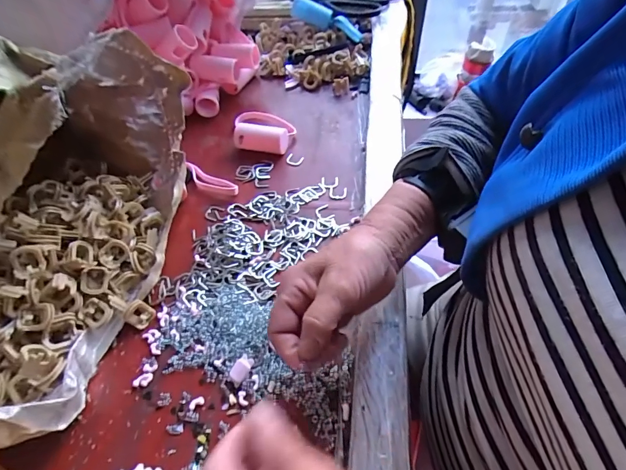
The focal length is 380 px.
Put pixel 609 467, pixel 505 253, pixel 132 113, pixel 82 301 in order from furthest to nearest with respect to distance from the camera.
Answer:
pixel 132 113 → pixel 82 301 → pixel 505 253 → pixel 609 467

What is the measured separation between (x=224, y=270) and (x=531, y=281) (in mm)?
275

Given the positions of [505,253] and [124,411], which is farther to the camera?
[124,411]

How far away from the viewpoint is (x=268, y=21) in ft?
2.07

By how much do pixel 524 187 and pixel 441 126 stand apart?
148 mm

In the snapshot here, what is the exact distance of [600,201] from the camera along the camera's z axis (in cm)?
16.1

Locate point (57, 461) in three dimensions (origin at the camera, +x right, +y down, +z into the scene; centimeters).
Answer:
(-19.2, 17.0, 28.8)

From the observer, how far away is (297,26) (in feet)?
2.03

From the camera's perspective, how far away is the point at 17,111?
280 mm

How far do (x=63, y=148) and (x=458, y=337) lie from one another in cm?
50.8

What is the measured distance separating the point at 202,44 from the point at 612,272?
514 millimetres

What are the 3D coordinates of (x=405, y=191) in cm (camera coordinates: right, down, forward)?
(7.1, -3.4, 29.4)

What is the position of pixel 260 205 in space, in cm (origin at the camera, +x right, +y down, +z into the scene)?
(-5.9, -3.3, 42.9)

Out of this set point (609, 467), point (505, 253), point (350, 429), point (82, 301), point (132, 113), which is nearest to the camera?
point (609, 467)

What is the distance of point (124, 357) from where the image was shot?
0.34 metres

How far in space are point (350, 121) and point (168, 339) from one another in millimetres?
350

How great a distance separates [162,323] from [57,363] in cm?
8.2

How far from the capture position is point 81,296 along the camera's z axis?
13.13 inches

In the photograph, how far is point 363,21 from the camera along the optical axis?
598 mm

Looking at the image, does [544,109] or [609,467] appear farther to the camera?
[544,109]

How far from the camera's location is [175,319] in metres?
0.35

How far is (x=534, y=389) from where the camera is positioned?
0.17m

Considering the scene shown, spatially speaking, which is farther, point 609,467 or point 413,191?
point 413,191
